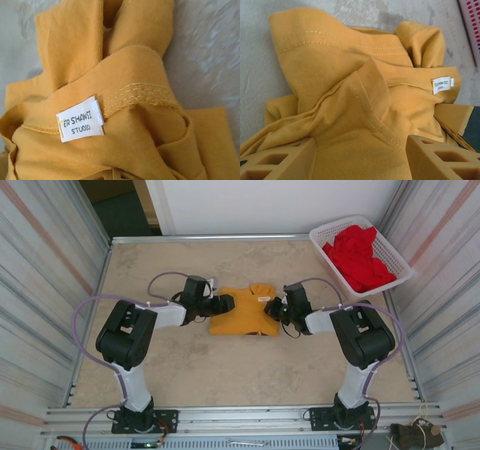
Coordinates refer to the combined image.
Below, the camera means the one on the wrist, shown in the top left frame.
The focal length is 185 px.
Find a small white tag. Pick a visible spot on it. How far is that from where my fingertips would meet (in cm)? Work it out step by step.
Where the fingertips would meet: pixel (113, 177), depth: about 9.4 cm
Small white tag: pixel (80, 119), depth: about 9.1 cm
Ahead = object depth - fingertip depth = 9.1 - 9.4 = -0.3 cm
Right of the fingertips: about -1.6 cm
Down from the fingertips: about -3.0 cm
Distance = sqrt(ahead^2 + right^2 + down^2) = sqrt((-0.3)^2 + (-1.6)^2 + (-3.0)^2) = 3.4 cm
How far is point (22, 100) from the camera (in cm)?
18.4
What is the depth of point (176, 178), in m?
0.071
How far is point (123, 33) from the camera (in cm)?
8.2
